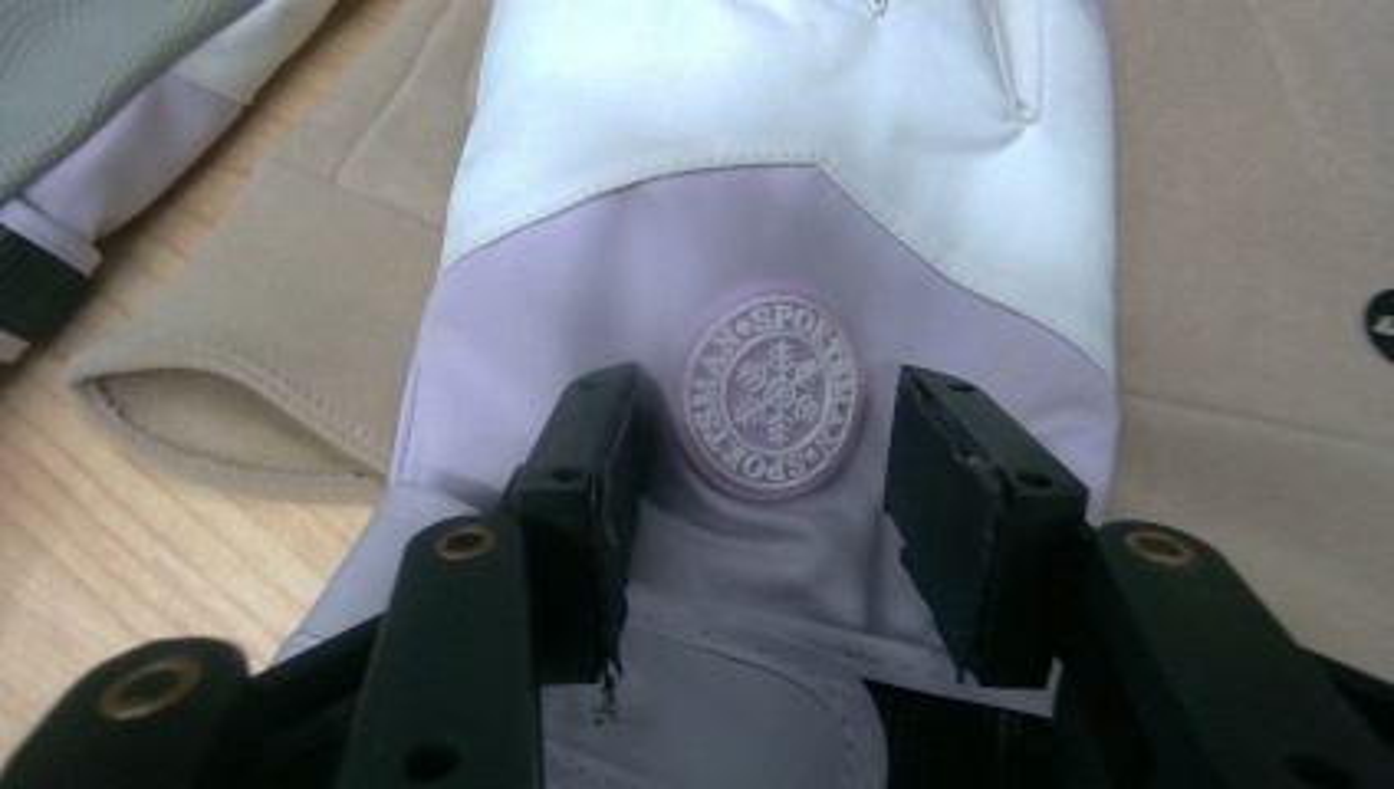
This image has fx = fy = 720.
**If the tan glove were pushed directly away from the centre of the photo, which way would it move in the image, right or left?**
left

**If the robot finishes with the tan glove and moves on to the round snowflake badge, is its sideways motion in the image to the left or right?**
right

